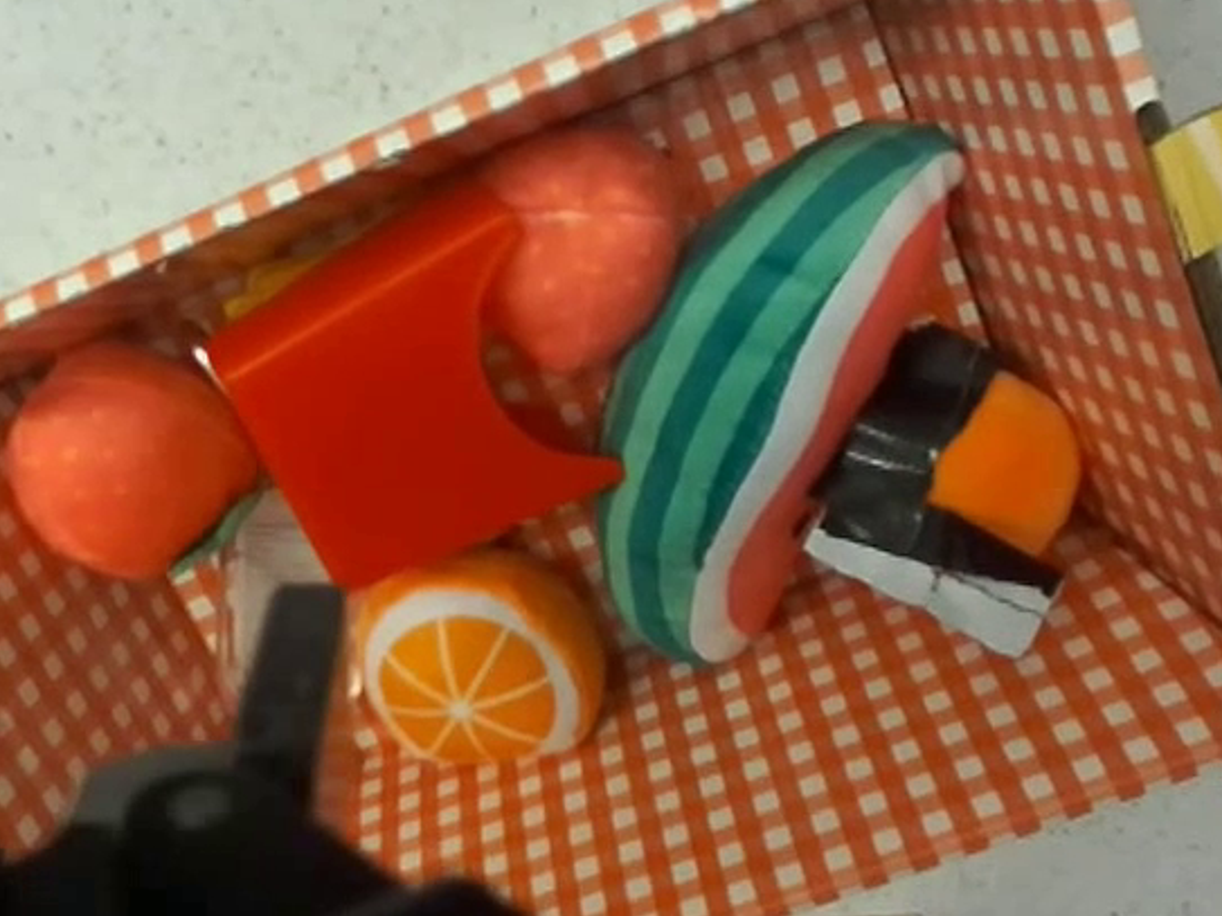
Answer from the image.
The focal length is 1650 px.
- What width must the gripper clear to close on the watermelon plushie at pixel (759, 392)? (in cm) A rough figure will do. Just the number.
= 5
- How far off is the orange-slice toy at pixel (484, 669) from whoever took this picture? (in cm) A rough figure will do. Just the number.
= 38
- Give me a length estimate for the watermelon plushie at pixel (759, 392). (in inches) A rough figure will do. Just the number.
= 5
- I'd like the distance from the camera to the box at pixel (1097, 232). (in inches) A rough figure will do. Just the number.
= 12
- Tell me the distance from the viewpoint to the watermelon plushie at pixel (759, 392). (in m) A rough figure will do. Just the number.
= 0.34
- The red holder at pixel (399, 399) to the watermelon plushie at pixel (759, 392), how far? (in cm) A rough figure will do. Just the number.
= 8
